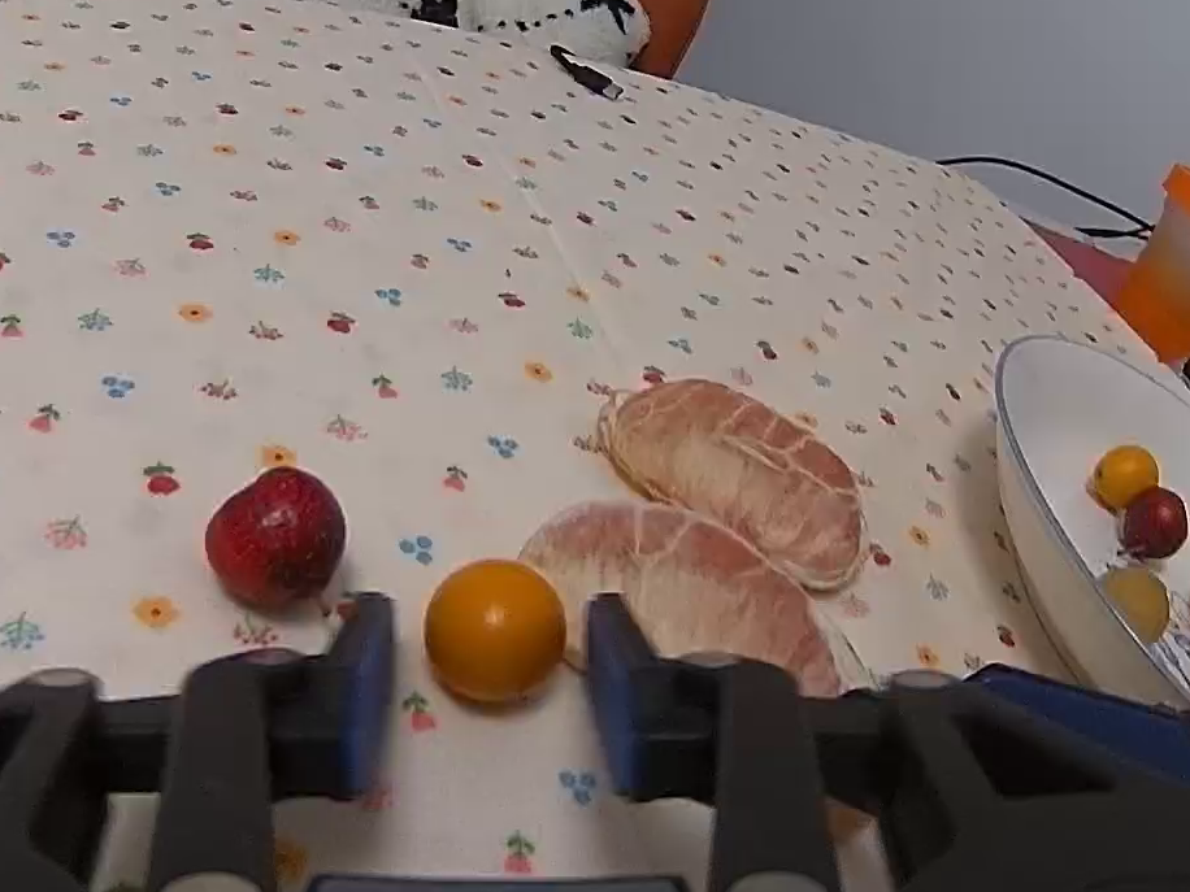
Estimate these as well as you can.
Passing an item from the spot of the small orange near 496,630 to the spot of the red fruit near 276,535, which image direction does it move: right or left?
left

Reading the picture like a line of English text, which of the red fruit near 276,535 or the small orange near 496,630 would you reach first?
the red fruit

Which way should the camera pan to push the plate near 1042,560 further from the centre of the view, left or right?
left

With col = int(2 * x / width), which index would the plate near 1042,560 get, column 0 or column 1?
column 1

